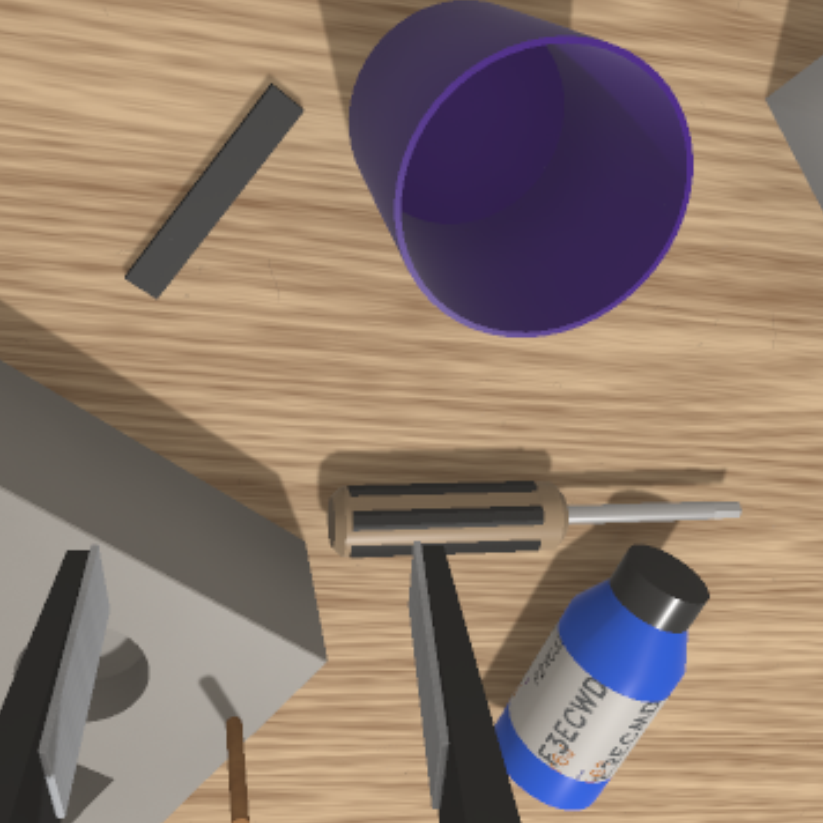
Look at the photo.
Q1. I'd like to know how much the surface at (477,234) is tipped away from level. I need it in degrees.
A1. 88

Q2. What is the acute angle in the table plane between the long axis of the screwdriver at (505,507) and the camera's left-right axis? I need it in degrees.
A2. 6

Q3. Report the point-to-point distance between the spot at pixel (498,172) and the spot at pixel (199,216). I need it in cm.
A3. 8.3

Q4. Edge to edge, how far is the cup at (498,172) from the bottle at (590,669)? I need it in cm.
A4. 12.7

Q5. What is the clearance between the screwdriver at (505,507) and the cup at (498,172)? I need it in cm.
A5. 8.3

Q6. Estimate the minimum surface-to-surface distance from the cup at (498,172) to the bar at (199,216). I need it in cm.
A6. 1.2

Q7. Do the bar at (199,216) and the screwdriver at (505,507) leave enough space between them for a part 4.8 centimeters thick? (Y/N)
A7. Y

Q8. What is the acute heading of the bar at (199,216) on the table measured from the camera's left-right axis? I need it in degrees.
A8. 48

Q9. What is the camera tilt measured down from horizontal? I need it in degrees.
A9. 57

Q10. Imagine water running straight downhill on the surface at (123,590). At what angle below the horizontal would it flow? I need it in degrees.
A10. 0

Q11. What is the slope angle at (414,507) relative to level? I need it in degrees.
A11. 66

